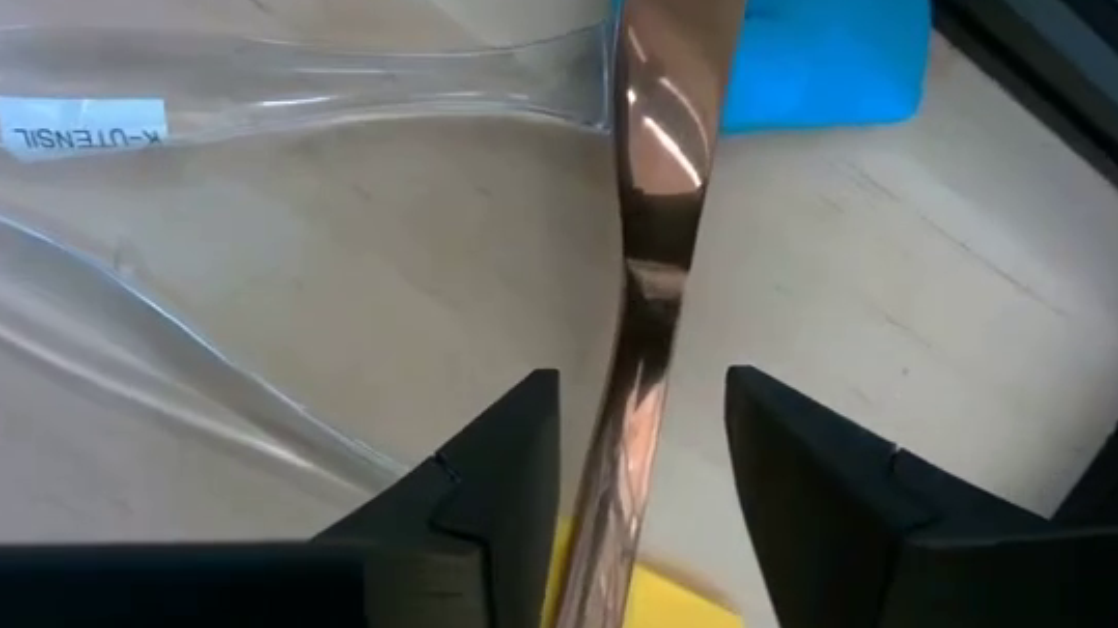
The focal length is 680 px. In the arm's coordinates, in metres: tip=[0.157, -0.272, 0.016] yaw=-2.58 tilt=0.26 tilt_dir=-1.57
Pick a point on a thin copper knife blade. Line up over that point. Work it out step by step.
Thin copper knife blade: pixel (648, 272)
Where the gripper would land: (645, 385)
Gap right in the image ≈ 0.000 m
Gap up in the image ≈ 0.020 m
Image right, in the arm's axes = (cos(yaw), sin(yaw)) = (cos(-2.58), sin(-2.58)) = (-0.846, -0.533)
Image up, in the arm's axes = (-sin(yaw), cos(yaw)) = (0.533, -0.846)
Move = gap right × image right + gap up × image up = 0.000 × (-0.846, -0.533) + 0.020 × (0.533, -0.846) = (0.011, -0.017) m
Goal = tip + move = (0.157, -0.272) + (0.011, -0.017) = (0.168, -0.289) m
Length of the move = √(0.011² + (-0.017)²) = 0.02025 m
Already lined up (within 0.02 m)? 0.02025 ≥ 0.02, so no
